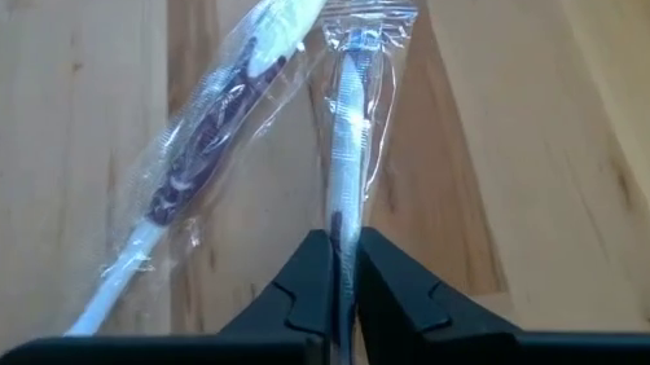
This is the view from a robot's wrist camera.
What's the depth of pixel <14, 278> in this frame in centimeters? ~11.0 cm
Pixel <552, 240> from pixel <361, 86>, distance in centimeters? ~6.9 cm
depth from camera for pixel <227, 60>
I need it in centimeters. ~13.1 cm
Work out how far pixel <372, 12> is from pixel <227, 60>. I need it in centimeters. ~5.1 cm
how far apart pixel <509, 238> and pixel <14, 278>
I need it in centimeters. ~13.4 cm
Pixel <372, 12> vs pixel <509, 238>: is the first one nearer the camera? no
Estimate how far from the lens pixel <552, 240> is. I need it in centimeters. ~11.5 cm
